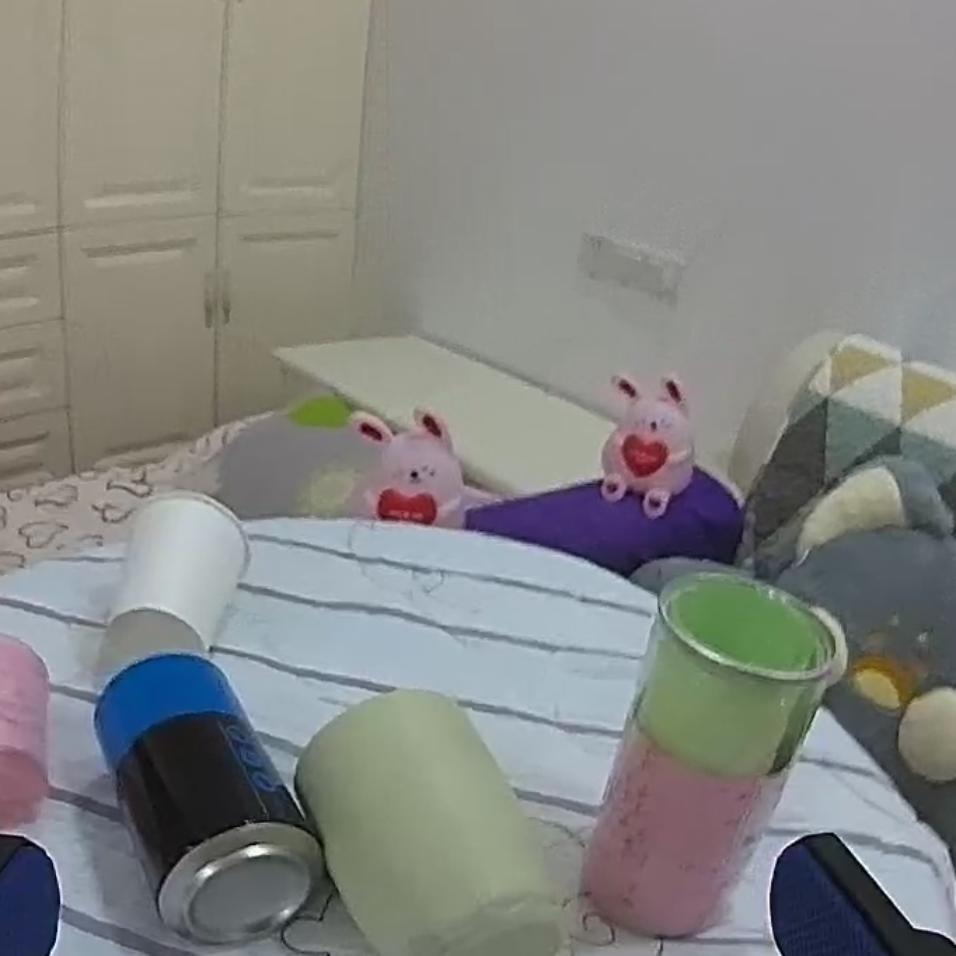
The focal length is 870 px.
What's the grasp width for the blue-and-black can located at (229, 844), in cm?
6.0 centimeters
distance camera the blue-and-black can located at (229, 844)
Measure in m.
0.283 meters
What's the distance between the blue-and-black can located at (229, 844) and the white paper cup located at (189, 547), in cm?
20.1 centimeters
